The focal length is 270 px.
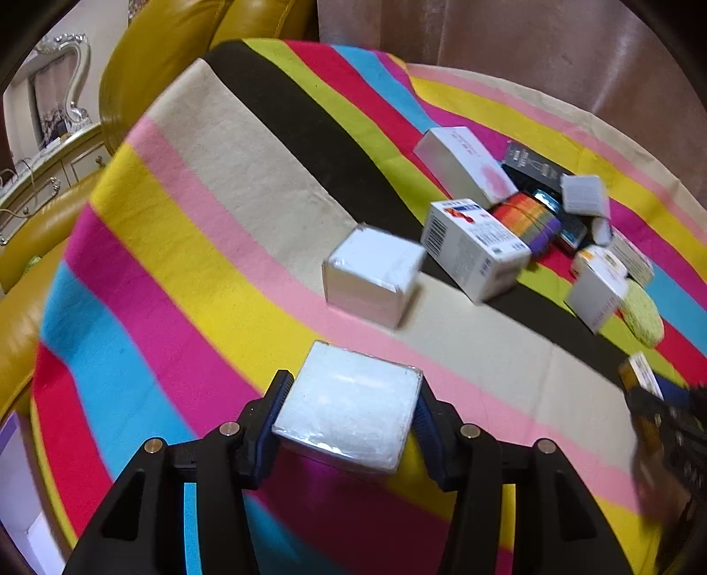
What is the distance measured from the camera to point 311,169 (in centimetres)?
17.4

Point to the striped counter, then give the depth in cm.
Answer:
(185,247), 15.1 cm

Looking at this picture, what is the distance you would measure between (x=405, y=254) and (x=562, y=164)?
27.7 centimetres

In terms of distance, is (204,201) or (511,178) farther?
(511,178)

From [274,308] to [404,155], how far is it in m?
0.167

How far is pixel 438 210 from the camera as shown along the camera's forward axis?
17.1 centimetres

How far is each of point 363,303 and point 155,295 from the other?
134 millimetres

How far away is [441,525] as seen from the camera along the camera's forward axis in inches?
3.32

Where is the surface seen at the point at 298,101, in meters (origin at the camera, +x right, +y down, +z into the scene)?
(-0.039, -0.155, 0.162)

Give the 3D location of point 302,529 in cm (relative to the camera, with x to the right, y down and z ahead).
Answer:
(-2.0, 9.5, 8.5)

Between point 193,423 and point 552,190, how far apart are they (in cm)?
34.5

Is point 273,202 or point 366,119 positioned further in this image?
point 366,119

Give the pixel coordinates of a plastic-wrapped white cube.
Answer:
[348,408]

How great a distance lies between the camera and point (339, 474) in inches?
4.02

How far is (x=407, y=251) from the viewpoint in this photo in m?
0.146

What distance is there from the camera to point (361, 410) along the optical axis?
86 mm

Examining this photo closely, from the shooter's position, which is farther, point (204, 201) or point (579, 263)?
point (579, 263)

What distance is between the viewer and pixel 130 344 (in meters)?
0.131

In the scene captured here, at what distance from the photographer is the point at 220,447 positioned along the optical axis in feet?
0.212
